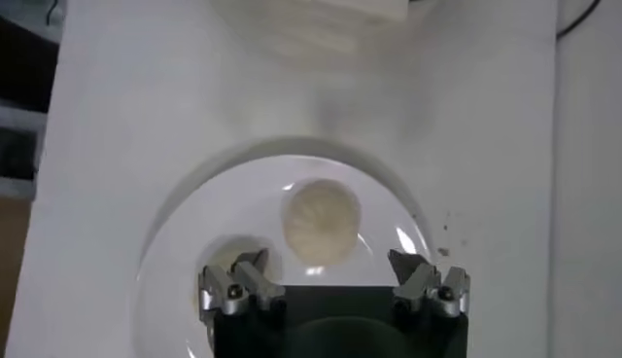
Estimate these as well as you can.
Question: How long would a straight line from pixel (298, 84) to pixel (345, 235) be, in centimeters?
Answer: 17 centimeters

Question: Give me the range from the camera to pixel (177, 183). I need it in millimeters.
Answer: 316 millimeters

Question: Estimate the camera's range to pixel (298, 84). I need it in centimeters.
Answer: 34 centimeters

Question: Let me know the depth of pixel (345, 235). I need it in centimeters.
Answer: 33 centimeters

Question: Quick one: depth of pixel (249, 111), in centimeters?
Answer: 33 centimeters

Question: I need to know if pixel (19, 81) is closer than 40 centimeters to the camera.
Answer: no

